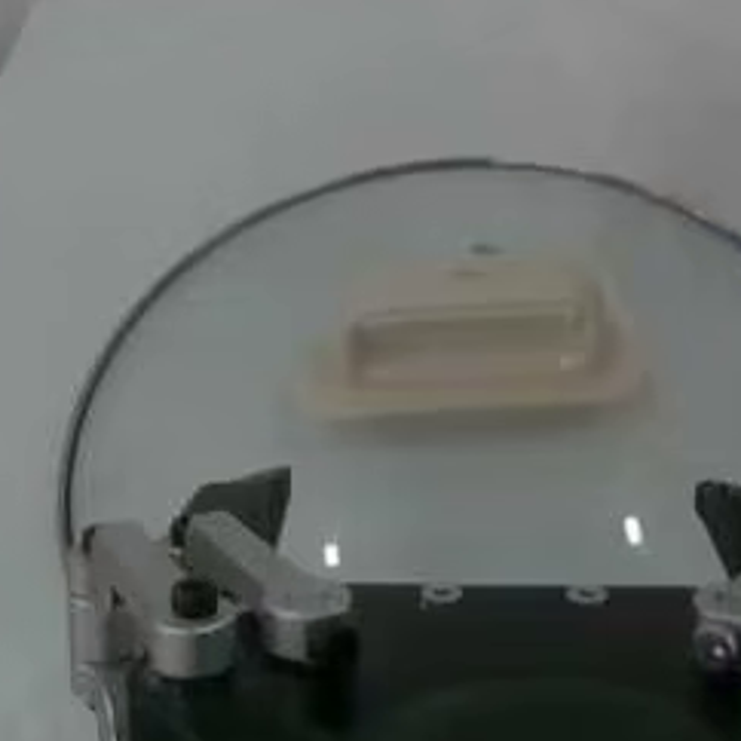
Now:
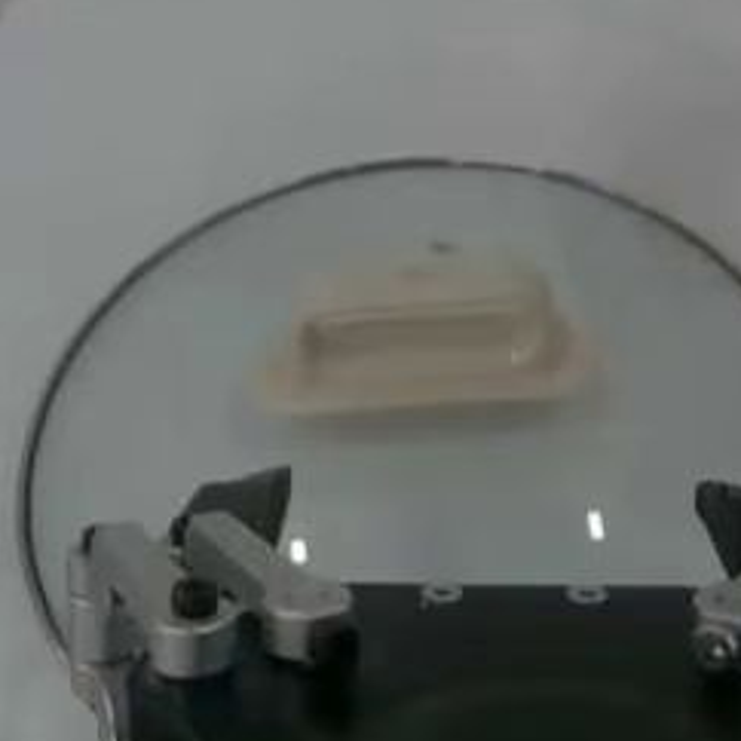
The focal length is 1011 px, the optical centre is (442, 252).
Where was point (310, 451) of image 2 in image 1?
[355, 456]
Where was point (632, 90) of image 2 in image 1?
[672, 90]
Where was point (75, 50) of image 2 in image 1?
[106, 48]
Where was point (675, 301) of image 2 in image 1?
[723, 305]
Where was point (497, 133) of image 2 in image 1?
[537, 133]
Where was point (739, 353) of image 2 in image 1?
out of view
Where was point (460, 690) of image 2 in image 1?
on the gripper
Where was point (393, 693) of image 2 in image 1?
on the gripper
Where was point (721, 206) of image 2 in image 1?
out of view
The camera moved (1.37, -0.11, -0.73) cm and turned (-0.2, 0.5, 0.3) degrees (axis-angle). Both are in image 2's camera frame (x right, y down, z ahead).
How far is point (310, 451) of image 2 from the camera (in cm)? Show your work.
Match in image 1: (355, 456)
Lens distortion: small
Corrected for the turn = (355, 456) rotated by (0.2, -0.5, -0.3) degrees = (347, 453)
Parallax in x = 347 − 310 = 37 px
Pixels from centre = 347 − 442 = -95 px
Depth = (focal length × move right − pixels from centre × move ahead) ÷ parallax = (1011 × 1.37 − (-95) × (-0.73)) ÷ 37 = (1385.07 − 69.35) ÷ 37 = 1315.72 ÷ 37 = 35.6 cm
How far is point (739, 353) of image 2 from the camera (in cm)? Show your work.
Match in image 1: out of view, so can't triangulate
Depth by eye ≈ 37.8 cm
